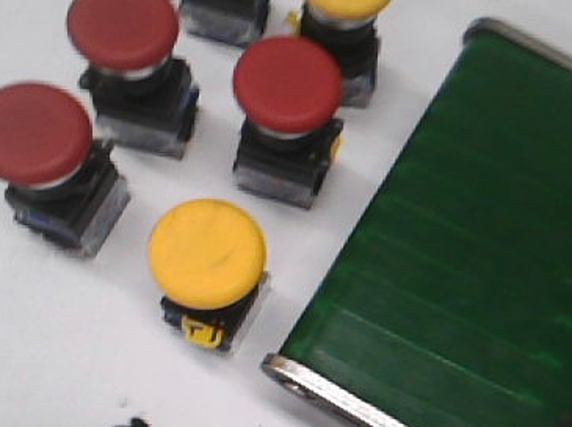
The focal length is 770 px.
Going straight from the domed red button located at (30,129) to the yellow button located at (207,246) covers 69 millimeters.
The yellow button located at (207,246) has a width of 37 millimeters.
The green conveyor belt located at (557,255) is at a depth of 263 millimeters.
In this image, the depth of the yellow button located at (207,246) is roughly 248 millimeters.
